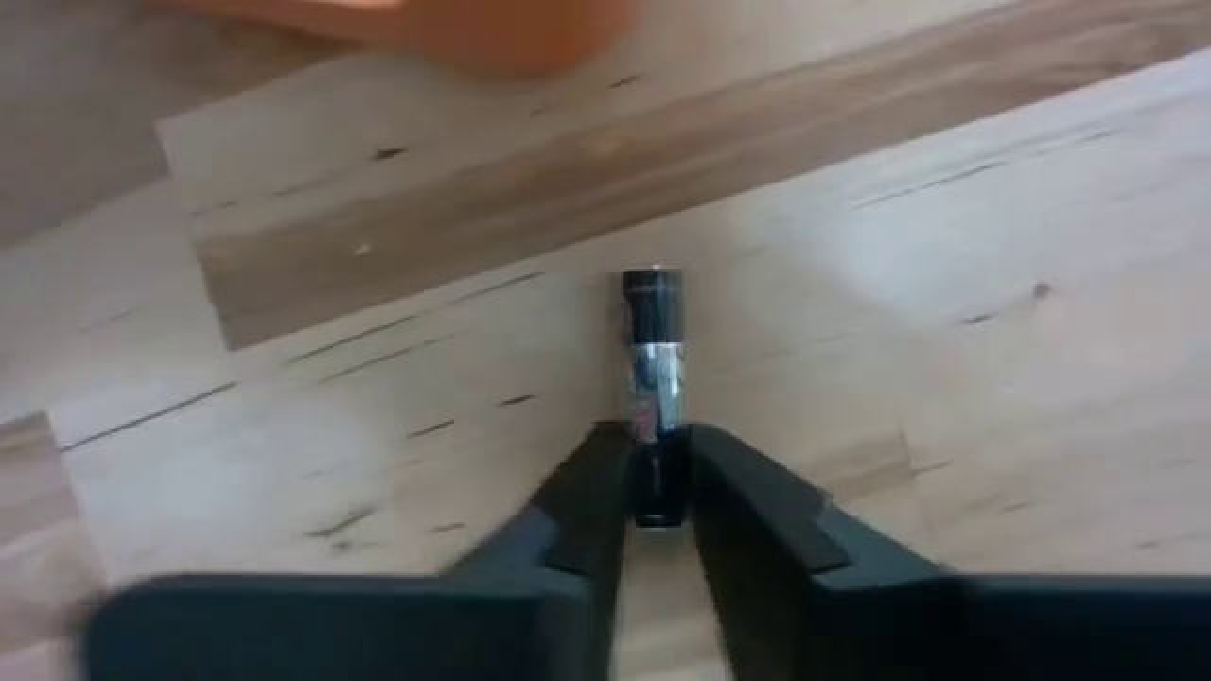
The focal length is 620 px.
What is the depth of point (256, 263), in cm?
10.7
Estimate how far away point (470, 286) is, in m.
0.104
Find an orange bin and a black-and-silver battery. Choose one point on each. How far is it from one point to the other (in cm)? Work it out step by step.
Orange bin: pixel (519, 38), depth ≈ 9.4 cm
Black-and-silver battery: pixel (653, 299), depth ≈ 9.3 cm
Difference in the image plane ≈ 4.5 cm
Depth difference = 9.4 − 9.3 = 0.1 cm
Straight-line distance = √(difference in the image plane² + depth difference²) = √(4.5² + 0.1²) = 4.5 cm
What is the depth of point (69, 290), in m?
0.110
